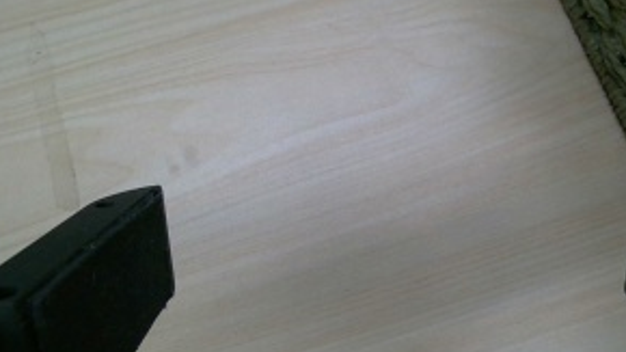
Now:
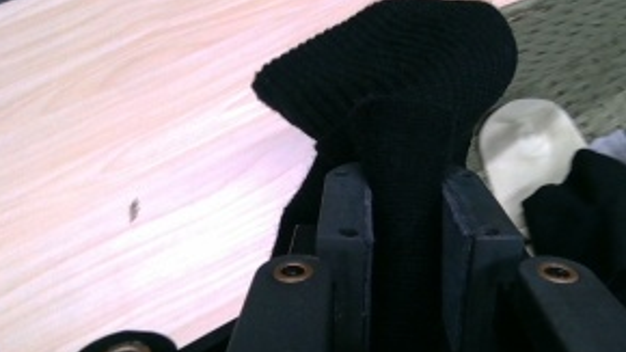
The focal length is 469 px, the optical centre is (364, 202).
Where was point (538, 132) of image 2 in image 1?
out of view
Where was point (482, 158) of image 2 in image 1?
out of view
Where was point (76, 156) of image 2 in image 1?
out of view
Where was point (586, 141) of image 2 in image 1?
out of view
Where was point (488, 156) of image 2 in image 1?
out of view
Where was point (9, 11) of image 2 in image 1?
out of view
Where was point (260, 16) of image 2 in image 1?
out of view
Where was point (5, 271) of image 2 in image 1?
out of view
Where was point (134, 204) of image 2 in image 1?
out of view
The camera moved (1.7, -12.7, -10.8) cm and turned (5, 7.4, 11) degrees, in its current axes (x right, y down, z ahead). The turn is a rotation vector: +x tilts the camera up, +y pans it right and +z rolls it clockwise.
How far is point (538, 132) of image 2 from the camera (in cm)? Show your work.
Same point in image 1: out of view, so can't triangulate
Depth by eye ≈ 35.4 cm
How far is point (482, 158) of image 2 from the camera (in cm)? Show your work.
Same point in image 1: out of view, so can't triangulate
Depth by eye ≈ 34.8 cm
